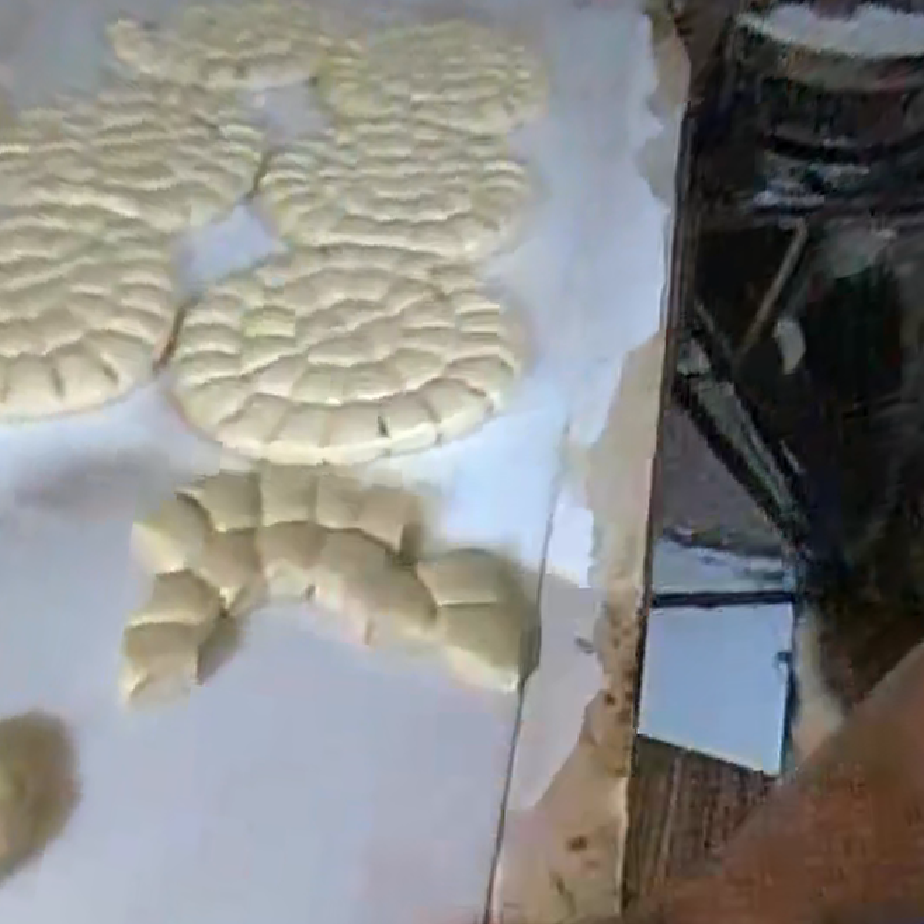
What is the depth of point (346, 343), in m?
0.878
